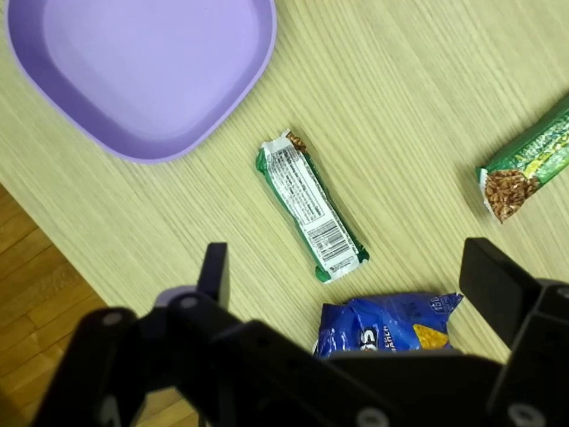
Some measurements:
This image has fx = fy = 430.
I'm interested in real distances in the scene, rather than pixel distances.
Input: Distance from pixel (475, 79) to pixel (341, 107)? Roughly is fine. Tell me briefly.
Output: roughly 11 cm
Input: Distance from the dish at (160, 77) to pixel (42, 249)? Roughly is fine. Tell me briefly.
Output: roughly 100 cm
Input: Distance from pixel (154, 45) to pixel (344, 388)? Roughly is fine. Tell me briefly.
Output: roughly 34 cm
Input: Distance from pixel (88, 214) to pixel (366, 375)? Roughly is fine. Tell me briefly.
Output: roughly 36 cm
